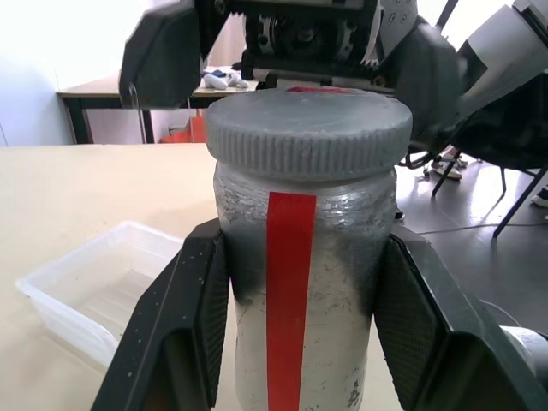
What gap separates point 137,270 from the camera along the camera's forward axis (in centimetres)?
32.0

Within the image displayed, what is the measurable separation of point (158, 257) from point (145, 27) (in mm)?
238

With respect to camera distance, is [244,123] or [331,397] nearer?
[244,123]

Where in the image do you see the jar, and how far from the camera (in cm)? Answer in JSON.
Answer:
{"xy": [291, 325], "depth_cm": 8.1}

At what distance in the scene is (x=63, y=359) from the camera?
237 mm

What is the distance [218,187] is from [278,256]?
21mm

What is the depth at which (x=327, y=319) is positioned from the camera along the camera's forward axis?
8.0 cm

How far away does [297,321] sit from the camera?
80 mm

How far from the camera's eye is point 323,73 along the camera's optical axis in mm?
147

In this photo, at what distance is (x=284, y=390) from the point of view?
0.090 m

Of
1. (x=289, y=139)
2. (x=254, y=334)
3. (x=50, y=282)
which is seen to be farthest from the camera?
(x=50, y=282)

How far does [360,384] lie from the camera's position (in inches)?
3.85

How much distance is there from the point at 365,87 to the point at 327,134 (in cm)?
9.8

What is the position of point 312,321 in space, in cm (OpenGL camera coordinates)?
(0.9, -2.7, -7.9)

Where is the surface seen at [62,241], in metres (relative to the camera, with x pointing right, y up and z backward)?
(-0.233, -0.039, -0.373)

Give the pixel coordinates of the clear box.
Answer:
[94, 290]

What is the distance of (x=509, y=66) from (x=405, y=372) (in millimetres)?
300

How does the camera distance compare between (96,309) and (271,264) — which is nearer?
(271,264)

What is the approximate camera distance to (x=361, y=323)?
0.280 feet
